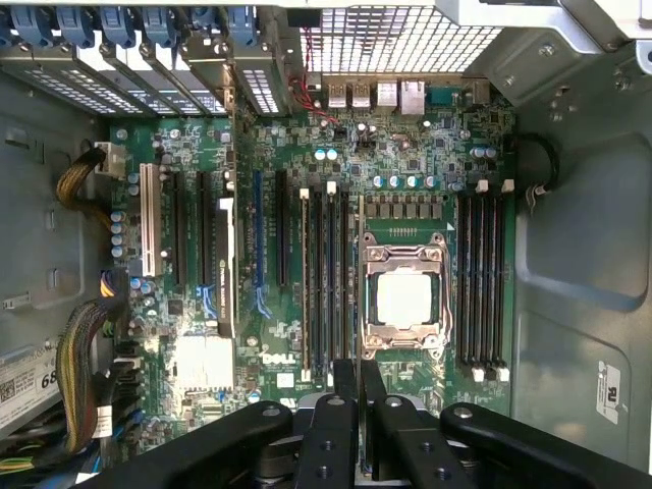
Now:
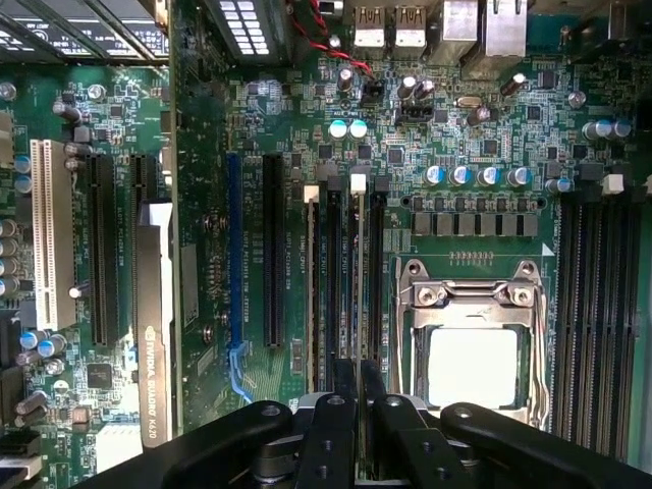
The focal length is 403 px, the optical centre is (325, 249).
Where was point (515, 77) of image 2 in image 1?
[424, 123]
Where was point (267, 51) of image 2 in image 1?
[277, 110]
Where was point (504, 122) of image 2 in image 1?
[421, 149]
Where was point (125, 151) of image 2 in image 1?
[192, 169]
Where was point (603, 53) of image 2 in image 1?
[477, 108]
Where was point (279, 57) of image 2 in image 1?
[284, 113]
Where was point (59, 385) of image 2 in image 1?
[151, 313]
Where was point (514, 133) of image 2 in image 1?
[428, 155]
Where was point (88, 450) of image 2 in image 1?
[168, 354]
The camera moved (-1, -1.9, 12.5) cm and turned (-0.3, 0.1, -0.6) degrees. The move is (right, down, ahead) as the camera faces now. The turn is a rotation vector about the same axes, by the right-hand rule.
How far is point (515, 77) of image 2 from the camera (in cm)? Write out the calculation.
Same point in image 1: (424, 123)
Lens distortion: small
Without the rotation = (424, 123) rotated by (0.3, -0.1, 0.6) degrees = (425, 122)
Disparity in x = 425 - 515 = -90 px
Pixels from centre = 425 - 325 = 100 px
Depth = (focal length * move right - pixels from centre * move ahead) / disparity = (403 * (-1) - 100 * 12.5) / (-90) = (-403 - 1250) / (-90) = -1653 / (-90) = 18.4 cm
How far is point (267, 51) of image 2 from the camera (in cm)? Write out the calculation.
Same point in image 1: (277, 110)
Lens distortion: small
Without the rotation = (277, 110) rotated by (0.3, -0.1, 0.6) degrees = (278, 107)
Disparity in y = 107 - 51 = 56 px
Pixels from centre = 107 - 249 = -142 px
Depth = (focal length * move down - pixels from centre * move ahead) / disparity = (403 * (-1.9) - (-142) * 12.5) / 56 = (-765.7 - (-1775)) / 56 = 1009.3 / 56 = 18.0 cm
